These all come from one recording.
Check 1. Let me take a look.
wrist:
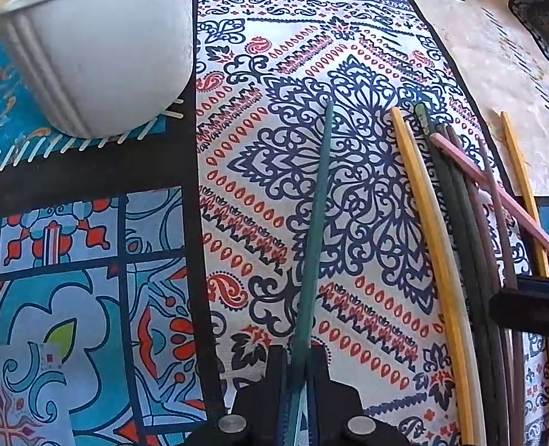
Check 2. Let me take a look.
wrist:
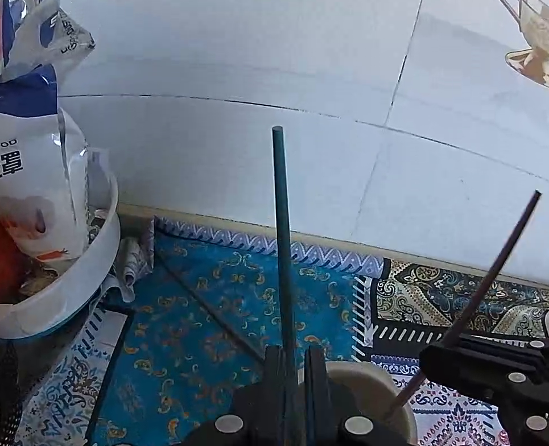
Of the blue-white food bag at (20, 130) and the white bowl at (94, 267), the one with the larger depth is the white bowl.
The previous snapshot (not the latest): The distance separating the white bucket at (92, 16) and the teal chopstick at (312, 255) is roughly 123 mm.
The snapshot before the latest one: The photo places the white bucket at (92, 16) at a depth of 90 mm.
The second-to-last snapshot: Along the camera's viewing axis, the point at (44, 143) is 149 mm out.
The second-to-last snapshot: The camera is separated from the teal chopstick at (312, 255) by 140 mm.
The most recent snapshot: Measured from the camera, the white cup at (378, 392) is 190 mm away.
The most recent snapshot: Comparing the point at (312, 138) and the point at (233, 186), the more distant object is the point at (233, 186).
